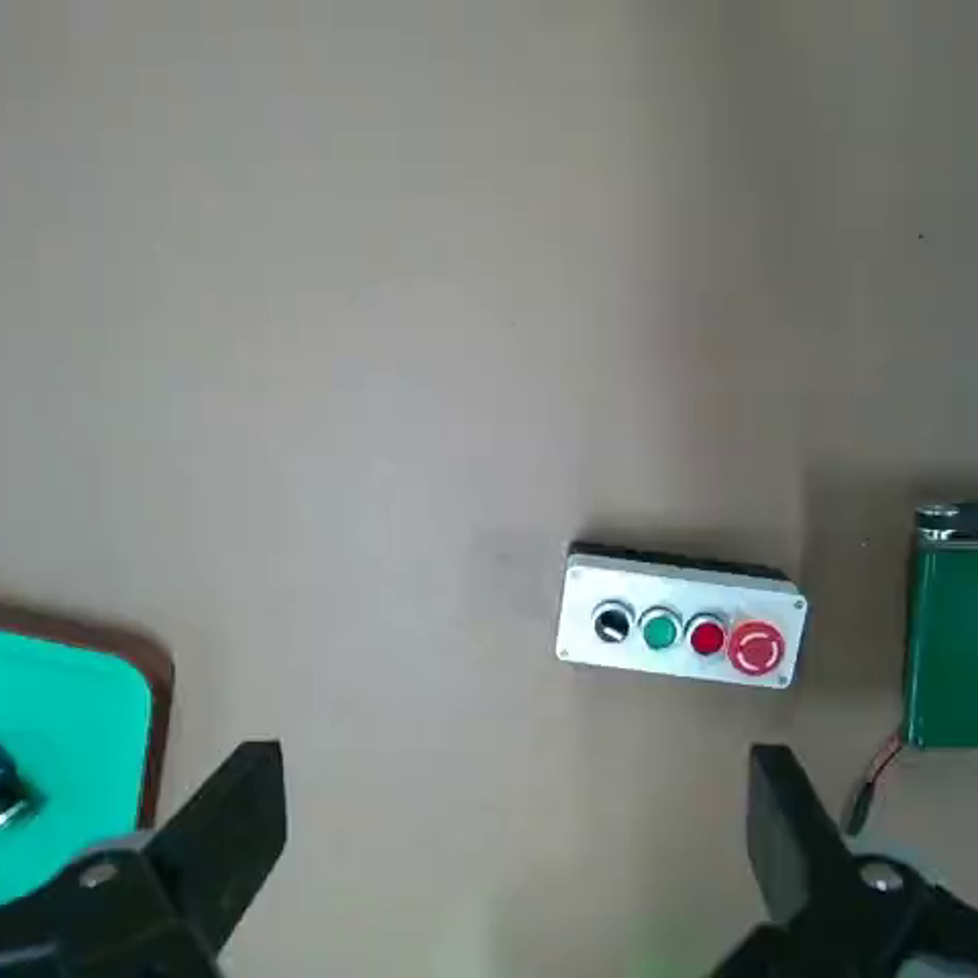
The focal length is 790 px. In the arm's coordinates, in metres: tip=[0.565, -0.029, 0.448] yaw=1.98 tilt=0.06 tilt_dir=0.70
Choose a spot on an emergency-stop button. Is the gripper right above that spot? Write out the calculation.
Emergency-stop button: at (756, 646)
Spot straight below the gripper: (553, 460)
Gap right in the image ≈ 0.139 m
Gap up in the image ≈ -0.118 m
Image right, in the arm's axes = (cos(yaw), sin(yaw)) = (cos(1.98), sin(1.98)) = (-0.398, 0.917)
Image up, in the arm's axes = (-sin(yaw), cos(yaw)) = (-0.917, -0.398)
Move = gap right * image right + gap up * image up = 0.139 * (-0.398, 0.917) + (-0.118) * (-0.917, -0.398) = (0.053, 0.174) m
New position = tip + move = (0.565, -0.029) + (0.053, 0.174) = (0.618, 0.145) m
Length of the move = sqrt(0.053^2 + 0.174^2) = 0.182 m
Lined up (within 0.02 m)? 0.182 >= 0.02, so no
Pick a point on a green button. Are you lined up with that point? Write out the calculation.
Green button: at (657, 632)
Spot straight below the gripper: (553, 460)
Gap right in the image ≈ 0.072 m
Gap up in the image ≈ -0.111 m
Image right, in the arm's axes = (cos(yaw), sin(yaw)) = (cos(1.98), sin(1.98)) = (-0.398, 0.917)
Image up, in the arm's axes = (-sin(yaw), cos(yaw)) = (-0.917, -0.398)
Move = gap right * image right + gap up * image up = 0.072 * (-0.398, 0.917) + (-0.111) * (-0.917, -0.398) = (0.073, 0.110) m
New position = tip + move = (0.565, -0.029) + (0.073, 0.110) = (0.638, 0.081) m
Length of the move = sqrt(0.073^2 + 0.110^2) = 0.132 m
Lined up (within 0.02 m)? 0.132 >= 0.02, so no
